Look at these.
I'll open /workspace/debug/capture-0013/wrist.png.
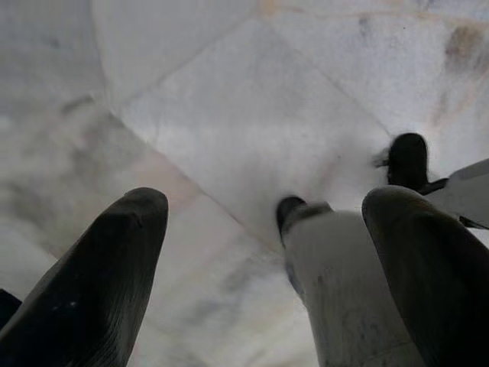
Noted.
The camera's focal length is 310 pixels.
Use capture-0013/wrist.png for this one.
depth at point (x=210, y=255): 61.6 cm
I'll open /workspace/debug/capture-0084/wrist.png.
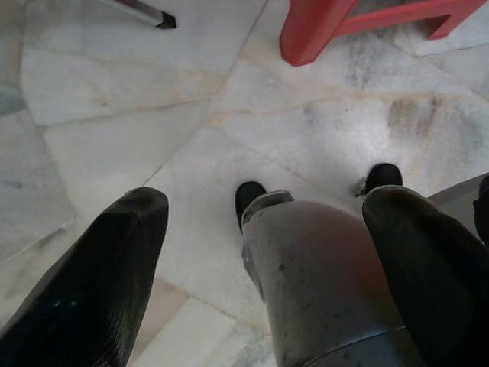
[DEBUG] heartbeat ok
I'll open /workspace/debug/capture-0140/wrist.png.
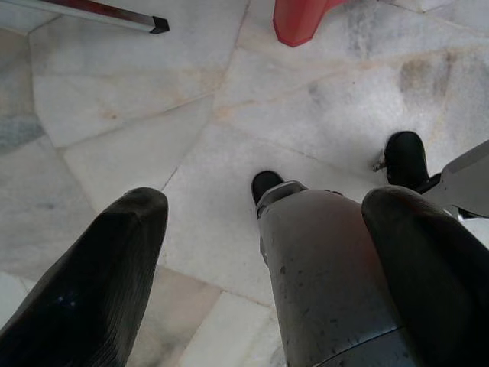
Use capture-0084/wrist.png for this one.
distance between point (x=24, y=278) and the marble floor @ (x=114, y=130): 34.5 cm
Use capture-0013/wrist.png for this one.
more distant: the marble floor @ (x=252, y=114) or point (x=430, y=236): the marble floor @ (x=252, y=114)
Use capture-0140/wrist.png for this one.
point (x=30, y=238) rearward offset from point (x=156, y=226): 55.5 cm
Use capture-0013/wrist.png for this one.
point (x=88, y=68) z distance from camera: 58.8 cm
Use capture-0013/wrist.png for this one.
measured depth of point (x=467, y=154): 59.2 cm
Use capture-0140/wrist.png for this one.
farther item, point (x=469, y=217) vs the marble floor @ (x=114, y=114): the marble floor @ (x=114, y=114)
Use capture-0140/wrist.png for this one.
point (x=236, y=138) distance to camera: 60.1 cm
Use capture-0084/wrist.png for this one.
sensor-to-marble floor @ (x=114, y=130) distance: 59.6 cm
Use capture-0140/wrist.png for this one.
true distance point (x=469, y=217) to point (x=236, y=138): 39.4 cm
